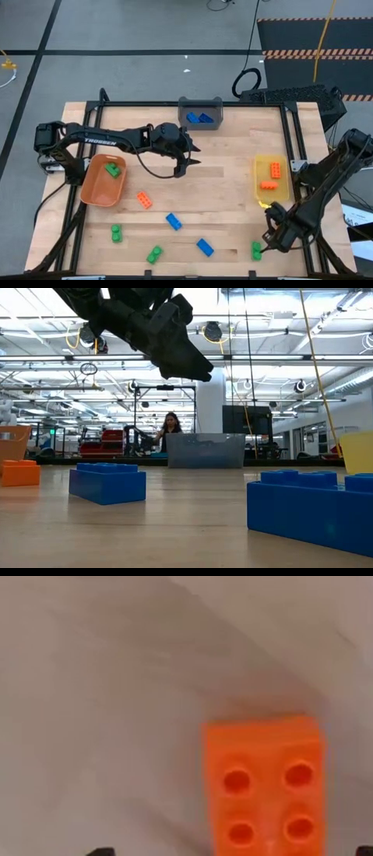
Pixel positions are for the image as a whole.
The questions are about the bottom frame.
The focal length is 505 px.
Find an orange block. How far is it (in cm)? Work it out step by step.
Pixel: (263, 822)
Edges: (211, 828), (325, 819)
Size in pixels = √((325 − 211)² + (828 − 819)²) = 114 px
True size ≈ 3.2 cm
Depth = focal length × true size ÷ size in pixels = 505 × 3.2 ÷ 114 = 14.2 cm
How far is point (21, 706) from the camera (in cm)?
15.0
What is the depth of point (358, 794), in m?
0.159
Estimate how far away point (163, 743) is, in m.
0.154
